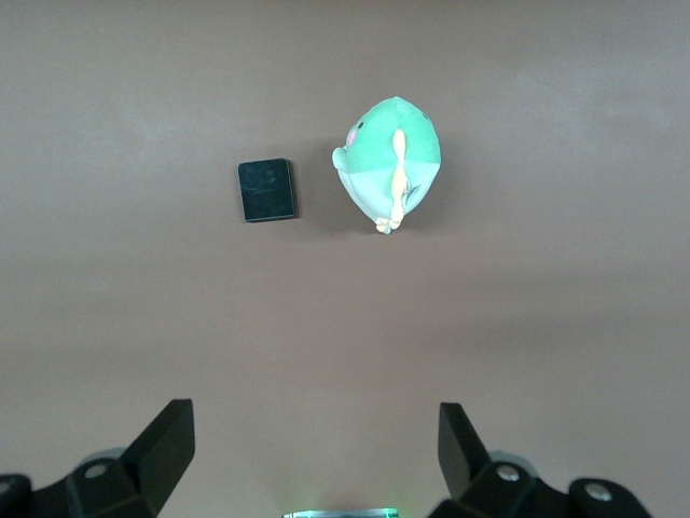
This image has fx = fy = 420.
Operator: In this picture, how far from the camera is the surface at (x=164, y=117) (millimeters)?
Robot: 587 millimeters
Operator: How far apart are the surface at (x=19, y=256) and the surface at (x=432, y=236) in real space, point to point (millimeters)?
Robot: 619 millimeters
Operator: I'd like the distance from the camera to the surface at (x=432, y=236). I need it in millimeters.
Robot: 619 millimeters
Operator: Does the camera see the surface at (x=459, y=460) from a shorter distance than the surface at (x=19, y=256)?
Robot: yes
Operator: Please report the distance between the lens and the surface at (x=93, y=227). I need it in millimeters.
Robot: 614 millimeters
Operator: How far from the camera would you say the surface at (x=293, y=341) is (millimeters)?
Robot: 647 millimeters
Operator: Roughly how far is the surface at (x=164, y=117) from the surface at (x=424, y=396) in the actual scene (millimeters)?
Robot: 572 millimeters
